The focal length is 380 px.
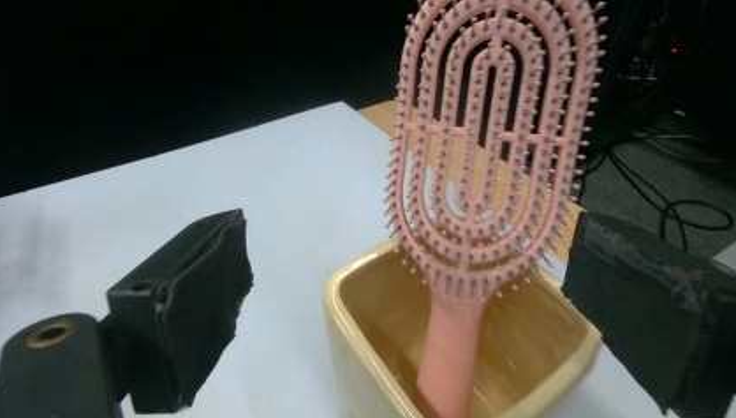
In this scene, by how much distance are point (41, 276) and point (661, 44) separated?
2.01 meters

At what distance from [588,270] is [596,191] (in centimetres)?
156.4

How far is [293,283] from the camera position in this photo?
0.29m

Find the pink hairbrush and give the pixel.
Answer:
[488,164]

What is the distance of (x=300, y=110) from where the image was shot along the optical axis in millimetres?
536

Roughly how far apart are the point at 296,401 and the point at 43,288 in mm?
229

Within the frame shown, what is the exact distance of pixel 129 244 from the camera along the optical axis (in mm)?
330

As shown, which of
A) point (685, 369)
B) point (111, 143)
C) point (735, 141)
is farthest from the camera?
point (735, 141)

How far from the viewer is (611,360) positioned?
23.8 centimetres

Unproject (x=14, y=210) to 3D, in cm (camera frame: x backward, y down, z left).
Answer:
(-37.1, 0.2, 34.5)

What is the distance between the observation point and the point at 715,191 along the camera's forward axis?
1.38 meters

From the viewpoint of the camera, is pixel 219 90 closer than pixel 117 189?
No

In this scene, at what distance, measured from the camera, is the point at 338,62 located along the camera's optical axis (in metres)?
0.53

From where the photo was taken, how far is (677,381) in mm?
63

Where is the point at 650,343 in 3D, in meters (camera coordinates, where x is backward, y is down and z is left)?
(-0.068, 0.024, -0.051)

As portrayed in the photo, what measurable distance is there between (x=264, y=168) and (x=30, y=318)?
0.750ft

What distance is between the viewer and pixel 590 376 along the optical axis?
0.757 ft

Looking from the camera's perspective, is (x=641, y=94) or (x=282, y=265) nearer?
(x=282, y=265)
